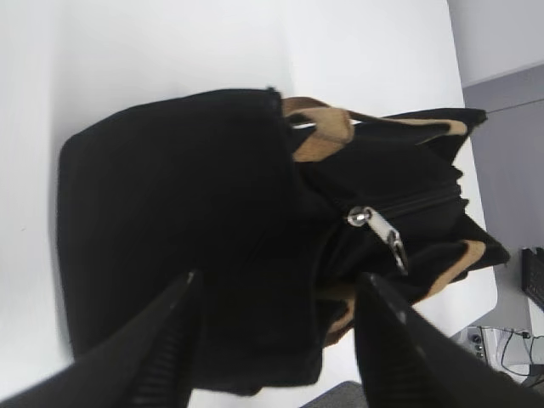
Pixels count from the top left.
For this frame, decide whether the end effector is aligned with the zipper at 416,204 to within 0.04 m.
no
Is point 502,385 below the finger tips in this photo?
yes
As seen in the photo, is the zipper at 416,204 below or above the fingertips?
above
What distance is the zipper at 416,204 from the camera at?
approx. 0.235 m
